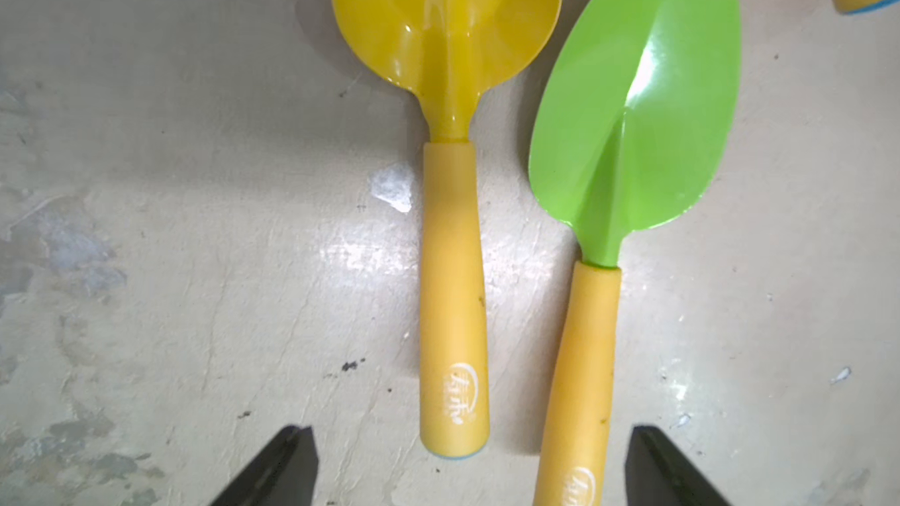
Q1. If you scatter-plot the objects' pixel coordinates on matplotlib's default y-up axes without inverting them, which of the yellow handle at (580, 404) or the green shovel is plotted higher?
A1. the yellow handle

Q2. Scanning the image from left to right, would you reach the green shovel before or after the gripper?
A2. after

